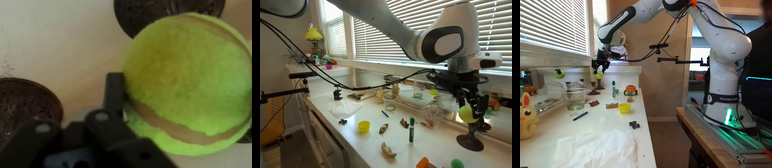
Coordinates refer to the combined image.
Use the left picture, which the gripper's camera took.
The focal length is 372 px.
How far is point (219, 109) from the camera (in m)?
0.14
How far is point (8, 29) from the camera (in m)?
0.32
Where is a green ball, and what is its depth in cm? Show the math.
Position in the image: (189, 76)
Edge pixels: (186, 13), (196, 155)
Apparent size = √((196 − 186)² + (155 − 13)²) = 142 px
True size ≈ 5.7 cm
Distance from the camera = focal length × true size / apparent size = 372 × 5.7 / 142 = 14.9 cm
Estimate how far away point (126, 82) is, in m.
0.15
